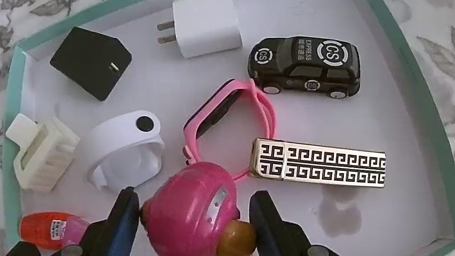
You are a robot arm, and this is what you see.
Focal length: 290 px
Query: Putting the gold patterned lighter and the pink watch in a lunchbox without changing their sideways order in the image, on which side does the gold patterned lighter end up: right or left?
Result: right
Query: If the black toy car and the white charger at x=209, y=24 swapped places, would the black toy car end up farther right in the picture?
Result: no
Query: Were the wrist camera rolled upside down about its lens axis, would the gold patterned lighter show up to the right or left of the pink watch?
Result: left
Query: Starting from the middle of the photo, should the arm slide right or left to touch the black charger at x=90, y=63?
Result: left
Query: First claim: the gold patterned lighter is nearer the camera than the pink doll toy. Second claim: the pink doll toy is nearer the camera than the gold patterned lighter. Which is false, the first claim or the second claim?
Result: the first claim
Query: Would pulling the black charger at x=90, y=63 to the right bring it closer to the centre of the photo?
Result: yes
